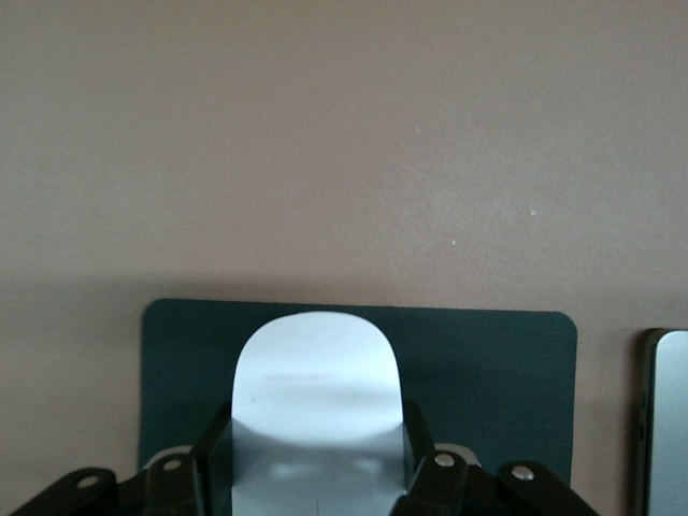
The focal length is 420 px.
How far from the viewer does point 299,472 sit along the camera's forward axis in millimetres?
139

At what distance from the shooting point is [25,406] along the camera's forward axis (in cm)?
18.7

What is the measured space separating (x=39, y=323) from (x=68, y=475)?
10.8 centimetres

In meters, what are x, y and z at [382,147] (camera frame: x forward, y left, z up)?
(0.182, -0.015, 0.050)

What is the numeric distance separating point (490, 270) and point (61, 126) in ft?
0.655

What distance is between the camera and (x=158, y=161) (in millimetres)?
182

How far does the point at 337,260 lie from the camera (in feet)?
0.602

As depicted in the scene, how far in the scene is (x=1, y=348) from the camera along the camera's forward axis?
18.7 centimetres

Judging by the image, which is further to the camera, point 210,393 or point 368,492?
point 210,393

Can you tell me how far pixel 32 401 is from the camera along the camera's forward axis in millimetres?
187

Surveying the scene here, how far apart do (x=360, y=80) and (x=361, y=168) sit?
3.8 cm

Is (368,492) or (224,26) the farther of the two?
(224,26)

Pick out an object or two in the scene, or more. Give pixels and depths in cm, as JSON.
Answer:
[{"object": "mouse", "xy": [317, 376], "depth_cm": 14.5}]

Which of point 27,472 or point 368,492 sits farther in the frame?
point 27,472

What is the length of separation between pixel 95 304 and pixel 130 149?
0.071 m

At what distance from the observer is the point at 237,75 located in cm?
18.1

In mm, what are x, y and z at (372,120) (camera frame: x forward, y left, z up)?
(181, -11, 62)

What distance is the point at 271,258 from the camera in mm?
183
